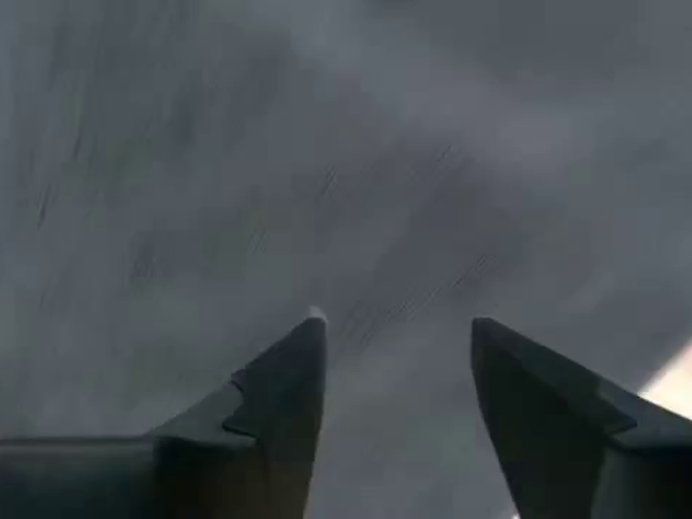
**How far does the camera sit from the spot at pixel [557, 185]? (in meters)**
Maybe 0.19 meters.

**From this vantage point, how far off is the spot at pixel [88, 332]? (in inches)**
It's 10 inches away.

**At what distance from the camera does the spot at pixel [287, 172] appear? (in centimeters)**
Estimated at 22 centimeters.

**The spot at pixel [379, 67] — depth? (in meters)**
Approximately 0.20 meters.

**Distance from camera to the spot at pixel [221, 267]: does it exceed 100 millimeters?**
yep

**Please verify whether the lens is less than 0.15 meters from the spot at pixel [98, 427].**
nope

